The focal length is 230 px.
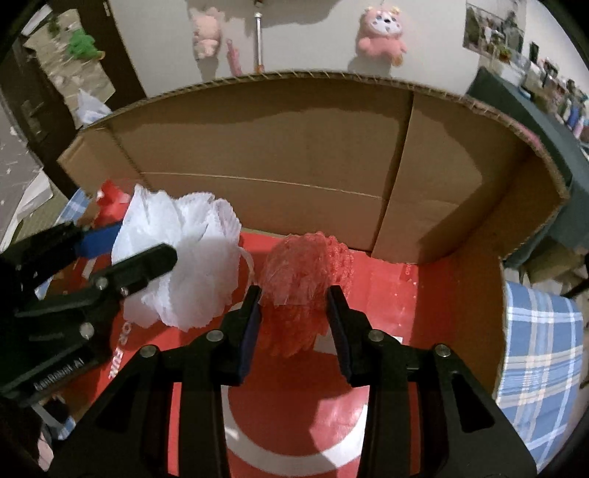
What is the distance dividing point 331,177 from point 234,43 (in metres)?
1.086

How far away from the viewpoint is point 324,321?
0.370ft

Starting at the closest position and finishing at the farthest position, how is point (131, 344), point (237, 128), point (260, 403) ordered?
point (237, 128) < point (260, 403) < point (131, 344)

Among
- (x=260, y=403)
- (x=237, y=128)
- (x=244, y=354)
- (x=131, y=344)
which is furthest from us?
(x=131, y=344)

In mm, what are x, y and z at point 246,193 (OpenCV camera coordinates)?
(-33, -29, 157)

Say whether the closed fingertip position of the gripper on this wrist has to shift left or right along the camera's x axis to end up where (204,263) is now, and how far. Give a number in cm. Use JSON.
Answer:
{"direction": "left", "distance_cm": 5.3}

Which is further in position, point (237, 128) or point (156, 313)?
point (156, 313)

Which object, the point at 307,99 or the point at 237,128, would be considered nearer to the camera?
the point at 307,99

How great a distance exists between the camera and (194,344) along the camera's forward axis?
70 mm

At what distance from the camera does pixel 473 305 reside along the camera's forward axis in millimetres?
100

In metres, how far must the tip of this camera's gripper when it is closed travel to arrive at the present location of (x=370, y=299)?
0.068

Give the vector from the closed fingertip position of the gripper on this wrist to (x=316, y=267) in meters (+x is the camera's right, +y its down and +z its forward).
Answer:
(0.011, -0.020, -0.012)

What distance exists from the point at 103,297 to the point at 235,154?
106 millimetres

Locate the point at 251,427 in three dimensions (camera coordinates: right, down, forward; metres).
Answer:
(-0.030, 0.141, 0.119)

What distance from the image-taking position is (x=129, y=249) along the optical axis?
0.382ft

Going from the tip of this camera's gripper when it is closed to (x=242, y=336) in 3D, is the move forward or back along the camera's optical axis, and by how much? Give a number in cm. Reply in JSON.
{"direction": "back", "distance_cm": 5.1}

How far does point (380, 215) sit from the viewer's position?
5.35 inches

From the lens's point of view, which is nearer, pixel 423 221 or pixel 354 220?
pixel 423 221

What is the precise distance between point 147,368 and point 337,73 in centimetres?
12.6

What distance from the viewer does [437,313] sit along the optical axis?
0.135 metres

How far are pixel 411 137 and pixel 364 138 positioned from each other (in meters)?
0.022

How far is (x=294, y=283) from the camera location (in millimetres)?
111

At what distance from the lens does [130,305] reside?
0.115 meters

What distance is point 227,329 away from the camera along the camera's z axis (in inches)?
3.25

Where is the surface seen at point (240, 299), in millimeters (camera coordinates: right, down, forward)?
(-41, 52, 174)

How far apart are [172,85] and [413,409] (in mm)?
1577

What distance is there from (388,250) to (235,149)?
129 millimetres
